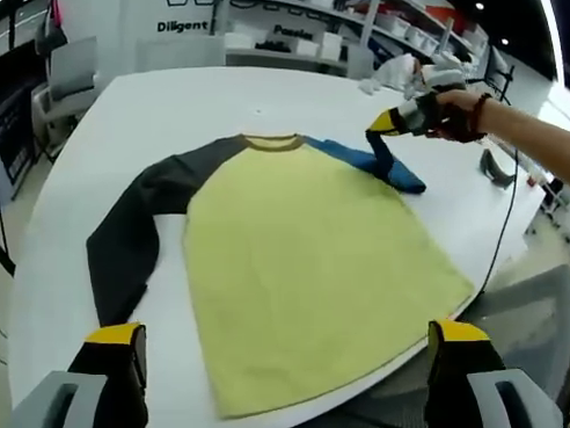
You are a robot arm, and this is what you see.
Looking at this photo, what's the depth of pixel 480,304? ~26.8 centimeters
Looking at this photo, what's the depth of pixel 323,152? ~47.0 centimeters
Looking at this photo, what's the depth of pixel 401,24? ~209.3 centimeters
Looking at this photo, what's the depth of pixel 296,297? ~24.5 centimeters
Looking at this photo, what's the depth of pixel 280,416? ~15.5 centimeters
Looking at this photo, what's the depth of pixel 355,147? ~52.7 centimeters
